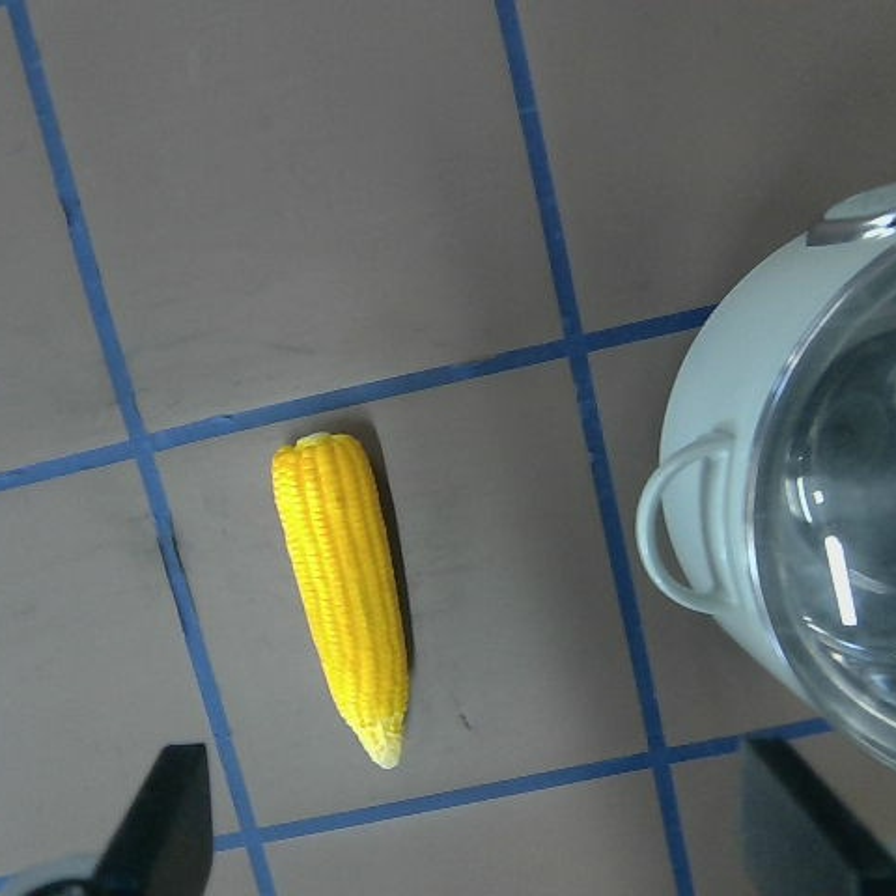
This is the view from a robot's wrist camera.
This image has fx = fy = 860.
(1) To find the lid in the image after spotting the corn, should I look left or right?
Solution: Right.
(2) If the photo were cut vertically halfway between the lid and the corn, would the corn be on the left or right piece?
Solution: Left.
